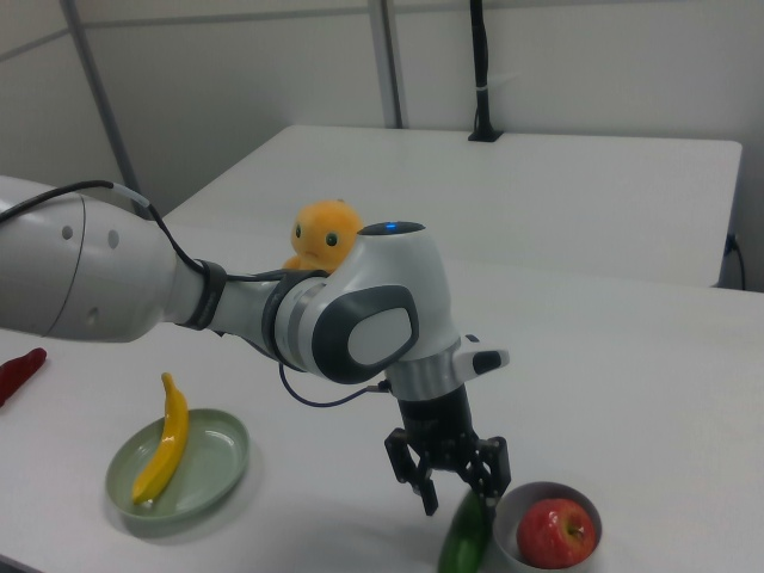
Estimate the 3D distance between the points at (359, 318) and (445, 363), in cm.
12.8
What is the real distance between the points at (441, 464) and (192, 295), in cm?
33.1
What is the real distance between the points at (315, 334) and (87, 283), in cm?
21.0
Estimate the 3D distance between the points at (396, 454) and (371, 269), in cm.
25.6
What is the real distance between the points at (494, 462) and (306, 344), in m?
0.252
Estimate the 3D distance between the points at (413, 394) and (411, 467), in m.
0.153
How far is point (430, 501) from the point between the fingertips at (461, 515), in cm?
3.8
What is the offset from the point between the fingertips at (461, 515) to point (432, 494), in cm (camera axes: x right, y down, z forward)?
-3.2, -1.9, 1.3
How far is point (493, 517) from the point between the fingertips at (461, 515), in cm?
4.6
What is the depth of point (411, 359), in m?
0.719
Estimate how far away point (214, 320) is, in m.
0.694
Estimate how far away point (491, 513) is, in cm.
79.8
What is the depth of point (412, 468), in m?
0.847
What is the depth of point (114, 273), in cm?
50.9
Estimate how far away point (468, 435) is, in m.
0.769
